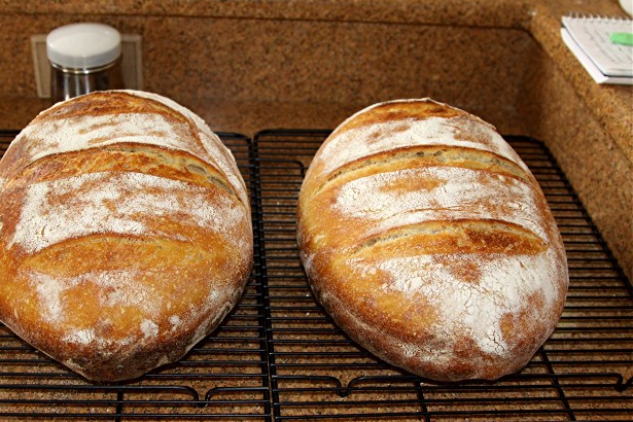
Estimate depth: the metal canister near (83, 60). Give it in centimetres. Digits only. 105.5
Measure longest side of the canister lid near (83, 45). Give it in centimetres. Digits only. 7.1
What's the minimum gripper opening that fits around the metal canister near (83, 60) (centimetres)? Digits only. 7.9
